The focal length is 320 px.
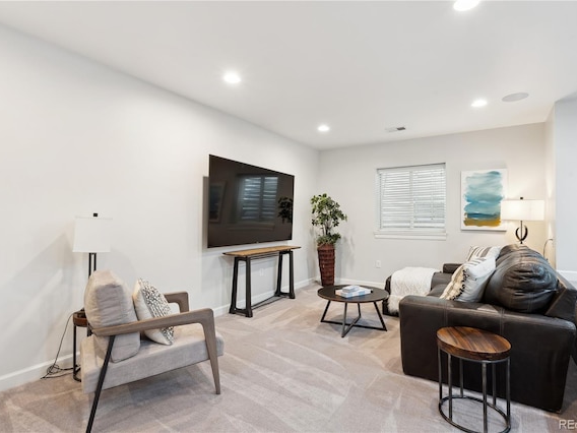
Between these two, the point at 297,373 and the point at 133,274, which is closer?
the point at 297,373

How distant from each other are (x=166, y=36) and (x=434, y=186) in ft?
14.2

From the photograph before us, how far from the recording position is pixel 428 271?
13.5 ft

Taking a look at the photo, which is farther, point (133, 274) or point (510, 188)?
point (510, 188)

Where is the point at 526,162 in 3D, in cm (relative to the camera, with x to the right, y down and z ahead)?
(336, -77, 433)

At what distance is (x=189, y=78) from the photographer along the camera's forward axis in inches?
123

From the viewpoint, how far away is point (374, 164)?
5569mm

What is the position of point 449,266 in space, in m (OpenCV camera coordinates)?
(2.25, 0.70, 4.32)

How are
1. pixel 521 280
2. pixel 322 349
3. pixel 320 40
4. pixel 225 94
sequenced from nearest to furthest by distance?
pixel 521 280 → pixel 320 40 → pixel 322 349 → pixel 225 94

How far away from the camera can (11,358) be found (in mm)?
2360

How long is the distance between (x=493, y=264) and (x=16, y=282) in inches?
141

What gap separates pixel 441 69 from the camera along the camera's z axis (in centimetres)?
281

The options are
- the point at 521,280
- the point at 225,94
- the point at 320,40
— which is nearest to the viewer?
the point at 521,280

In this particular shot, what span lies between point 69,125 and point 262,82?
1733mm

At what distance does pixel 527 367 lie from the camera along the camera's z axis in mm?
1971

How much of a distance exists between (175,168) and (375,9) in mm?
2452

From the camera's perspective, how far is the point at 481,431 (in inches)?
69.5

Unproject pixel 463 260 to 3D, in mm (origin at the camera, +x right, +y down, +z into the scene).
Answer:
(2690, 677, 4745)

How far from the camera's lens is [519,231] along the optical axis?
4.27 meters

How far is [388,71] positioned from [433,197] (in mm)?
2848

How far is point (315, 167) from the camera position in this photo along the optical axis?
239 inches

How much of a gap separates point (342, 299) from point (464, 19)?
2571 mm

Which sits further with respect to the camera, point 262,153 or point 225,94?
point 262,153
